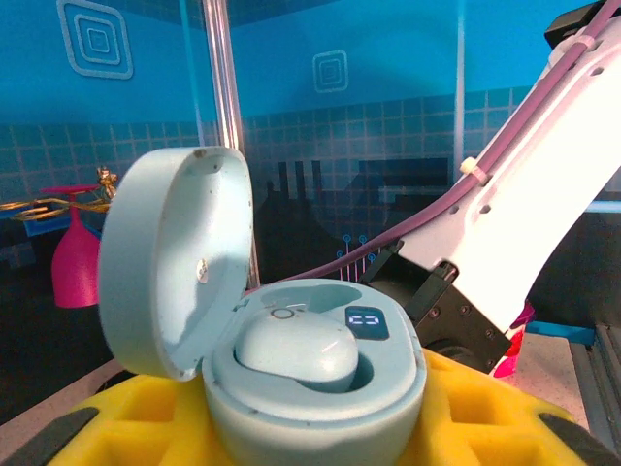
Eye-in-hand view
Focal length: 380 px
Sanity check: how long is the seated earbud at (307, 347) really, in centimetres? 2.1
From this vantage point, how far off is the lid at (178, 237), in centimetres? 7.6
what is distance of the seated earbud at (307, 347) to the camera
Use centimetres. 6.2
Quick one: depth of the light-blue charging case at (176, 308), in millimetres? 72
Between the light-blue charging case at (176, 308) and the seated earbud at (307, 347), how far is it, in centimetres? 2.7
